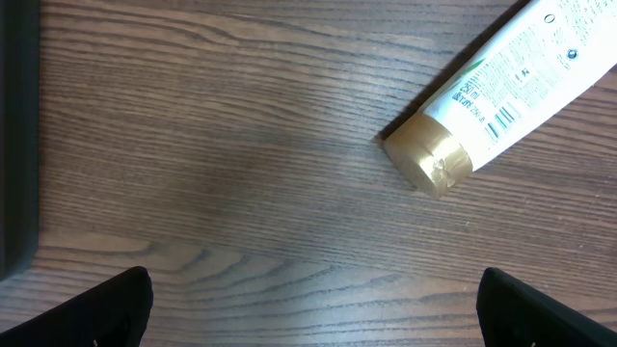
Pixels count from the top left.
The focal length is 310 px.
The cap measures 4 cm across.
As the crow flies, the barcode near (497, 128) to the cap near (425, 150) is 4 cm.
The camera is separated from the barcode by 17 cm.
